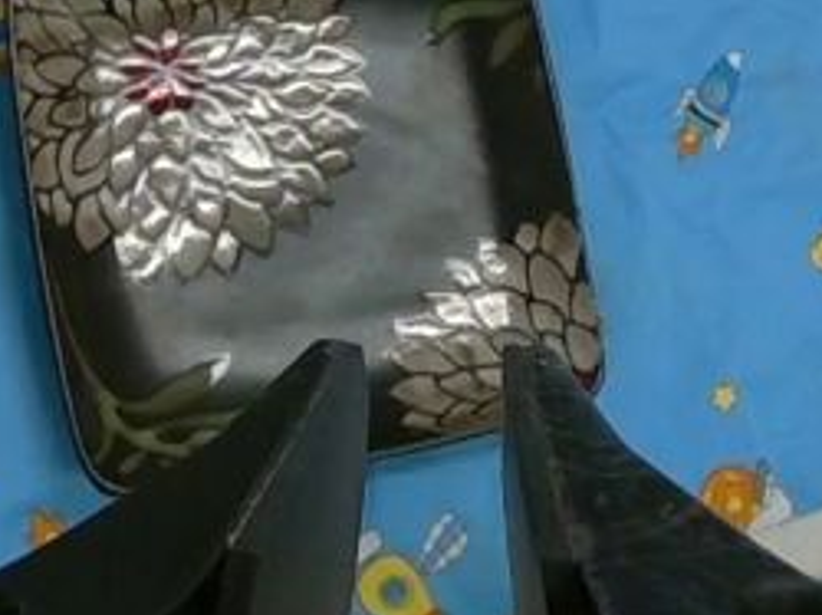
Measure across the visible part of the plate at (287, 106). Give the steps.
Physical span ≈ 19.0 cm
Edge pixels: (35, 210), (561, 129)
Span in pixels = √((561 - 35)² + (210 - 129)²) = 532 px
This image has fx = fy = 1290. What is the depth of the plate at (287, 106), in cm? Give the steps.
Distance = focal length × physical span / span in pixels = 1290 × 19.0 / 532 = 46.1 cm
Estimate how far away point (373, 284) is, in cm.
45.1
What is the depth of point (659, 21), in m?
0.54
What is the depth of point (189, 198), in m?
0.43
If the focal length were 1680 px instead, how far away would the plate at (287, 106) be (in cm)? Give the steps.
Distance = focal length × physical span / span in pixels = 1680 × 19.0 / 532 = 60.0 cm
